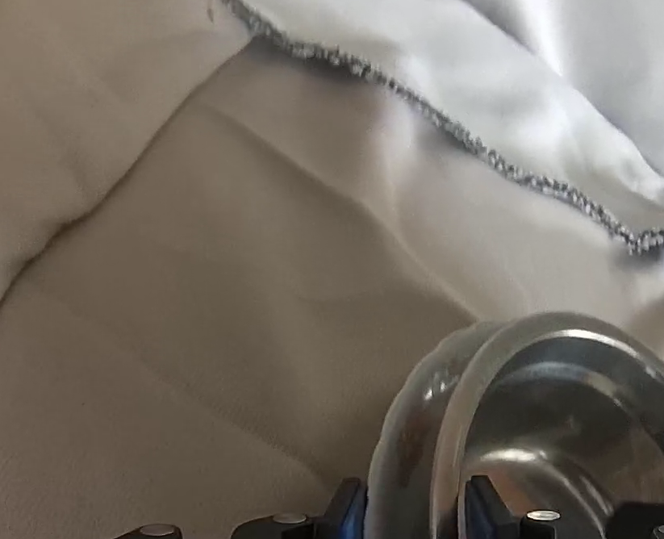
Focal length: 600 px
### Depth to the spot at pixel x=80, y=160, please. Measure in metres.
0.219 m

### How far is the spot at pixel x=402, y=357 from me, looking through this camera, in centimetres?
22.4 cm

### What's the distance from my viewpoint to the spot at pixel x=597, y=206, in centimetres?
36.4 cm

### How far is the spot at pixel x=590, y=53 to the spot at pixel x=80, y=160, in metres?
0.357 m

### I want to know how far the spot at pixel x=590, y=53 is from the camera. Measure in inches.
15.7 in

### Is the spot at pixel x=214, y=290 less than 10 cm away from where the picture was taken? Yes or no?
No

